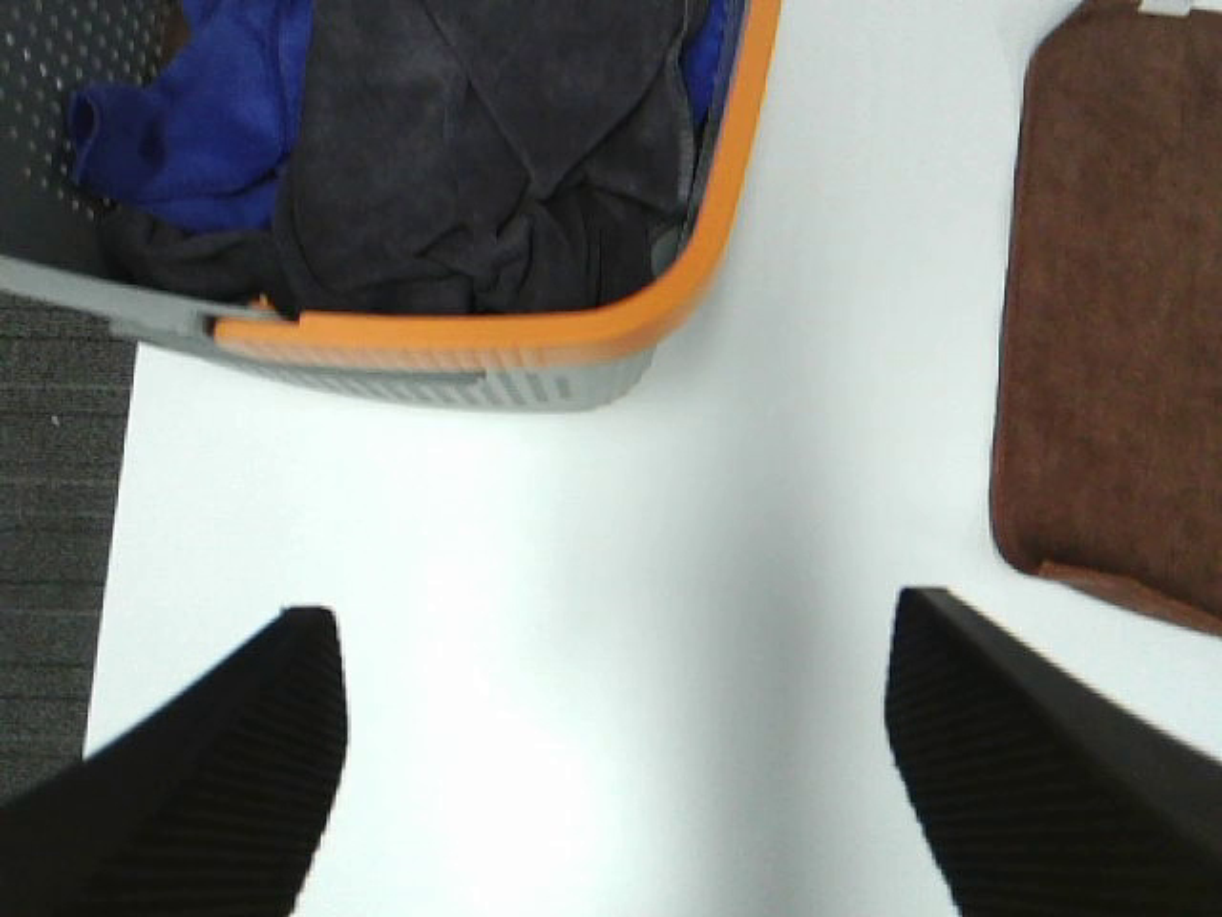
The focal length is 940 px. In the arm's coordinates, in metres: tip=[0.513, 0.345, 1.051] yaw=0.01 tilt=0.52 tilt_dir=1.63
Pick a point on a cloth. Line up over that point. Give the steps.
Cloth: pixel (188, 148)
Going straight down, the gripper lands at: (612, 592)
Offset right in the picture ~ -0.182 m
Offset up in the picture ~ 0.185 m
Picture right, in the arm's axes = (cos(yaw), sin(yaw)) = (cos(0.01), sin(0.01)) = (1.000, 0.010)
Picture up, in the arm's axes = (-sin(yaw), cos(yaw)) = (-0.010, 1.000)
Move = offset right * picture right + offset up * picture up = -0.182 * (1.000, 0.010) + 0.185 * (-0.010, 1.000) = (-0.184, 0.183) m
Goal = tip + move = (0.513, 0.345) + (-0.184, 0.183) = (0.329, 0.528) m
Distance to move = sqrt((-0.184)**2 + 0.183**2) = 0.260 m
Lined up to begin with (within 0.02 m)? 0.260 >= 0.02, so no
